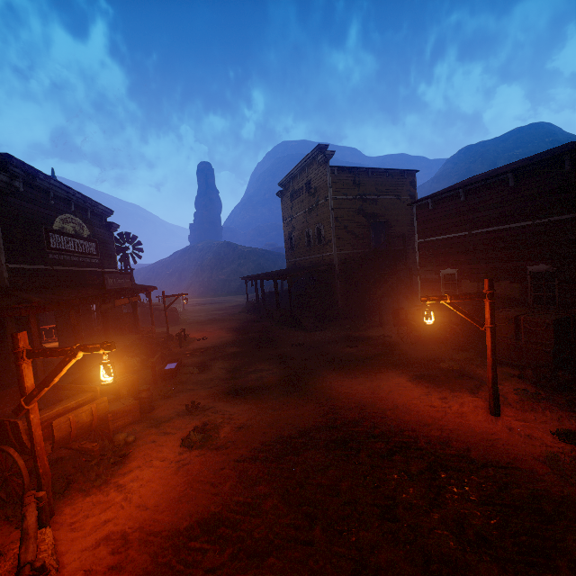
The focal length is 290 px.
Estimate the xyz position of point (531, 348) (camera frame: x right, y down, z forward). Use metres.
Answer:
(8.05, 2.01, 9.52)

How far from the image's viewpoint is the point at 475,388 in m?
8.67

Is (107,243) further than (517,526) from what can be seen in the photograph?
Yes

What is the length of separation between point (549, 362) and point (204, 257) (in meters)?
73.6

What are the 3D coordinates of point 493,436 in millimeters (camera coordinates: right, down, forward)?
(4541, 3269, 6359)

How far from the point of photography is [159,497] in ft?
17.8

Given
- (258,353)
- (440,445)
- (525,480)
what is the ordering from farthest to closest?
(258,353) → (440,445) → (525,480)

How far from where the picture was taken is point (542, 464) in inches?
212

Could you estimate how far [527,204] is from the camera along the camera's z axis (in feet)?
36.2

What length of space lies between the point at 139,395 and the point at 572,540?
990 cm

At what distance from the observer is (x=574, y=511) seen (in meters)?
4.38

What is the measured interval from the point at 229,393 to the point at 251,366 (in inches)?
107

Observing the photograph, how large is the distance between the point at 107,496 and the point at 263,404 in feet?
14.1

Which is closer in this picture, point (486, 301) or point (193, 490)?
point (193, 490)

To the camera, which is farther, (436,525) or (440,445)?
(440,445)

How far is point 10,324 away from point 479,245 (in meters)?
18.6

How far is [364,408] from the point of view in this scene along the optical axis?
8094 mm

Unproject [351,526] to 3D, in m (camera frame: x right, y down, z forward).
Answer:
(0.98, 3.70, 4.46)

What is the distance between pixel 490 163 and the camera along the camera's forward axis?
7556cm

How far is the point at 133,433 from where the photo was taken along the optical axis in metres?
7.83

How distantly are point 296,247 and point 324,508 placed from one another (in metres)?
23.7

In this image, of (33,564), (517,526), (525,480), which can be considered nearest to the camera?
(33,564)

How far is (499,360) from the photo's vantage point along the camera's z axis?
10.5 metres
